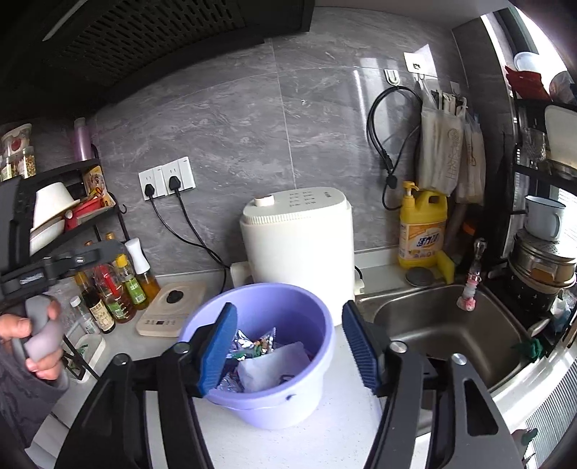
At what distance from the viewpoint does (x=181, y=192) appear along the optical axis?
1.777 feet

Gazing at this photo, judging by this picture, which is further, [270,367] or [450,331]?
[450,331]

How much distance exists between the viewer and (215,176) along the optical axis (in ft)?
1.731

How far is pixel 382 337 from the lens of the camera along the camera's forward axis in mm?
83

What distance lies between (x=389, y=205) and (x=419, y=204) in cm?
8.9

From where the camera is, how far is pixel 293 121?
1.544ft

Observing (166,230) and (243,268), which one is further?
(166,230)

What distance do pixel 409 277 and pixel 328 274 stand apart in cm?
29.2

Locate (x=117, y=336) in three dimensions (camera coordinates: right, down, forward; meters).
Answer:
(-0.497, 0.258, 0.458)

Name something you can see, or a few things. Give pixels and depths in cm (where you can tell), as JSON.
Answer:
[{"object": "cream cylindrical appliance", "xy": [299, 249], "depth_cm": 35.1}, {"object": "oil bottles", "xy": [119, 288], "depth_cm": 50.5}, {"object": "steel sink", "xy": [444, 328], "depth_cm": 49.9}, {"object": "pale speckled countertop", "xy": [324, 440]}]

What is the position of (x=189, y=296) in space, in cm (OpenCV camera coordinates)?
(-28.1, 13.8, 57.1)

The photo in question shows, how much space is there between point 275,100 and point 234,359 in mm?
536

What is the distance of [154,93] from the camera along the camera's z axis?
41.4cm

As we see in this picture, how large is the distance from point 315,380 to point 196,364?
16.6cm

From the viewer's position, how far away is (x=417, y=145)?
47.1 centimetres

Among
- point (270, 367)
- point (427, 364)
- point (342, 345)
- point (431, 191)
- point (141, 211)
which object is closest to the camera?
point (427, 364)

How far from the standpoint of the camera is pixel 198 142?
1.598 feet

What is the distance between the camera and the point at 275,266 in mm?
366
